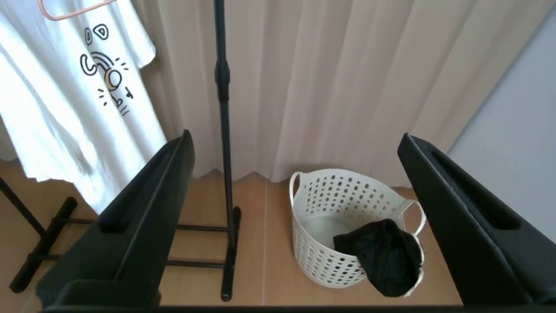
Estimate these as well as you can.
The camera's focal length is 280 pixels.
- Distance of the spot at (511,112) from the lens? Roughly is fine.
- 40 inches.
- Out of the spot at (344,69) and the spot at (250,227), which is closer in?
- The spot at (344,69).
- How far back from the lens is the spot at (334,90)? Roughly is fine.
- 43 inches.
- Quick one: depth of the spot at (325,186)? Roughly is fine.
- 47 inches.
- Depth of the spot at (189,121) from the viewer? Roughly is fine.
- 46 inches.
